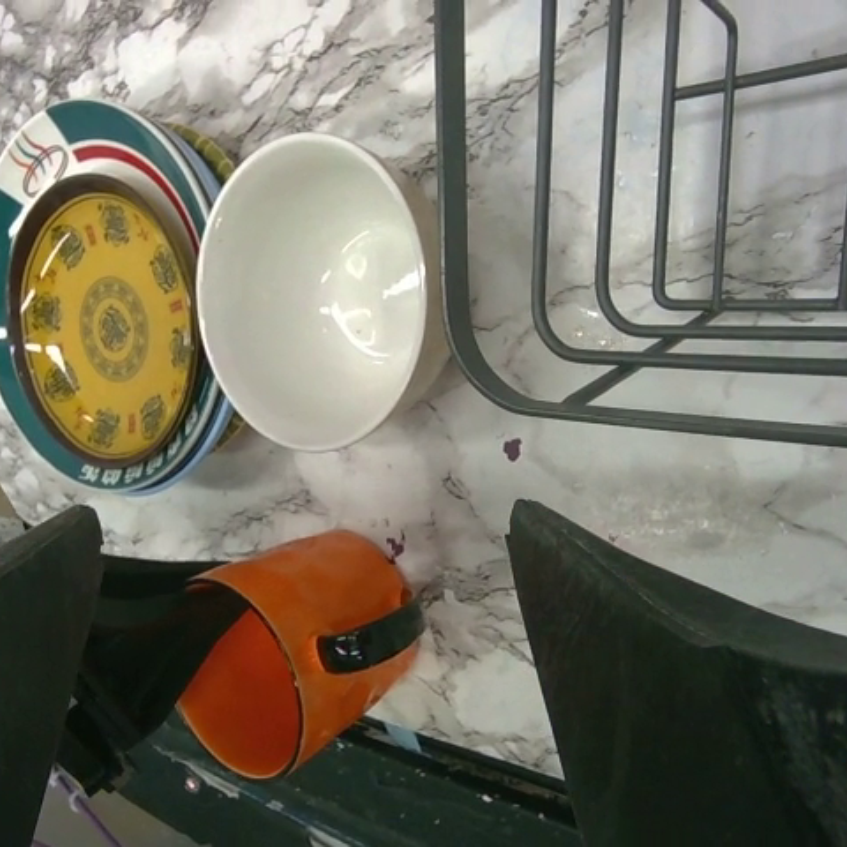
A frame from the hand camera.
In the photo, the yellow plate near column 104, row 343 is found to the left of the gripper.
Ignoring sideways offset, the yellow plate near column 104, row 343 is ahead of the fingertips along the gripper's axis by 196 millimetres.
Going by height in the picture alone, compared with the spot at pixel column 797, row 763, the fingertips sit higher.
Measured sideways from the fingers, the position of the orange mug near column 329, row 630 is 6 millimetres to the right.
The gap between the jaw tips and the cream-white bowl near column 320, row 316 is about 179 millimetres.
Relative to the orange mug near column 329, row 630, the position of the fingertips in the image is higher.
